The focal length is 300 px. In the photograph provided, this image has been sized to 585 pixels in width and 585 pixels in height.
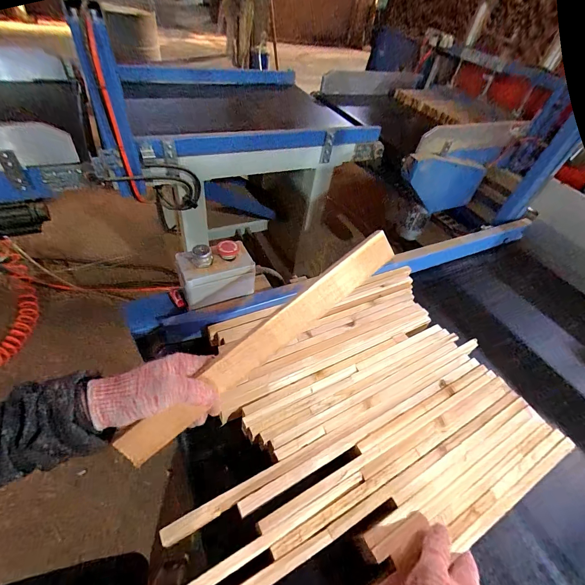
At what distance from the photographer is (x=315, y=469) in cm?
42.8

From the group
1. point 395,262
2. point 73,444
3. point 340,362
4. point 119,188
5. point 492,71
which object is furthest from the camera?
point 492,71

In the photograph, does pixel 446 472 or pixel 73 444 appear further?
pixel 446 472

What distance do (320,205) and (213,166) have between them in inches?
28.52

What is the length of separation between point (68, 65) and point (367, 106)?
172.1 centimetres

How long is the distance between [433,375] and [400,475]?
18.9 centimetres

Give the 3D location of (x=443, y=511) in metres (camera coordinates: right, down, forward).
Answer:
(0.201, 0.291, 0.406)

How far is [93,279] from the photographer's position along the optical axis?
1.821 meters

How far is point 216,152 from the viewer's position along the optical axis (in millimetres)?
1087

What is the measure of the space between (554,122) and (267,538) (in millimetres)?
2154

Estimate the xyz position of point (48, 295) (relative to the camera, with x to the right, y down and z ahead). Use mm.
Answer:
(-1314, 19, 1641)

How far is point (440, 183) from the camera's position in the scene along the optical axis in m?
1.543

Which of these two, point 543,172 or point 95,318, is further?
point 95,318

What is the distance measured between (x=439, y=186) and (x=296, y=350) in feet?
4.641

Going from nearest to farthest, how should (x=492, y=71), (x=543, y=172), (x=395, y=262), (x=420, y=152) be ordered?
(x=395, y=262) < (x=543, y=172) < (x=420, y=152) < (x=492, y=71)

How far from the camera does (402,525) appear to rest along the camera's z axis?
39.0cm

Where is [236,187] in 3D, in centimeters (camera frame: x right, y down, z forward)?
(-28.5, -53.3, 154.4)

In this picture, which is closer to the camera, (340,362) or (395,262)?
(340,362)

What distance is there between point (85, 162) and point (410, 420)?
108.8 cm

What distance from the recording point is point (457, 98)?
6.098 feet

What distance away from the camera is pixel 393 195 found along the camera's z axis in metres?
1.804

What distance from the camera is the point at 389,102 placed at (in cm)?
210.6

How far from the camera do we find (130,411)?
1.132 feet
